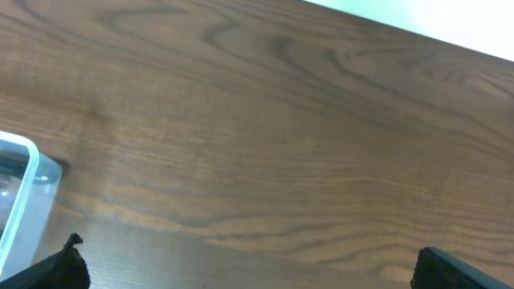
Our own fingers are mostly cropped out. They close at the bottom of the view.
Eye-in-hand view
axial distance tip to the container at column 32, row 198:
8 in
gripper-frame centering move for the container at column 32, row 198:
left by 8 in and down by 4 in
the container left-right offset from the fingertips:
left by 8 in
